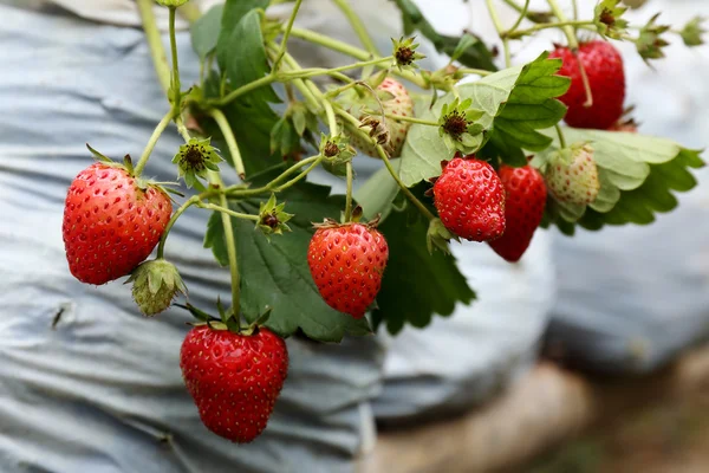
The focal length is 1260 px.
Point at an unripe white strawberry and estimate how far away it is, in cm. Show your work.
Location: (391, 125)
Edges: (375, 156), (401, 84)
Span in the image = sqrt((401 - 375)^2 + (156 - 84)^2) = 77 px
Actual span: about 2.5 cm
Depth = focal length * actual span / span in the image = 1260 * 2.5 / 77 = 40.9 cm
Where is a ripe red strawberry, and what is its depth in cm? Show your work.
Location: (111, 222)
Edges: (85, 282), (131, 176)
Span in the image = sqrt((131 - 85)^2 + (282 - 176)^2) = 116 px
Actual span: about 3.4 cm
Depth = focal length * actual span / span in the image = 1260 * 3.4 / 116 = 36.9 cm
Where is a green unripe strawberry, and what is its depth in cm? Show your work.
Location: (573, 175)
Edges: (572, 146), (577, 203)
Span in the image = sqrt((577 - 572)^2 + (203 - 146)^2) = 57 px
Actual span: about 1.9 cm
Depth = focal length * actual span / span in the image = 1260 * 1.9 / 57 = 42.0 cm
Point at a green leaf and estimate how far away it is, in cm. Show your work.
Location: (285, 266)
Edges: (255, 183), (313, 338)
Span in the image = sqrt((313 - 255)^2 + (338 - 183)^2) = 165 px
Actual span: about 5.5 cm
Depth = focal length * actual span / span in the image = 1260 * 5.5 / 165 = 42.0 cm
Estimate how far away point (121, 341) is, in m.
0.457
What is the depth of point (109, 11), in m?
0.517
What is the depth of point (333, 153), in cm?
37.0
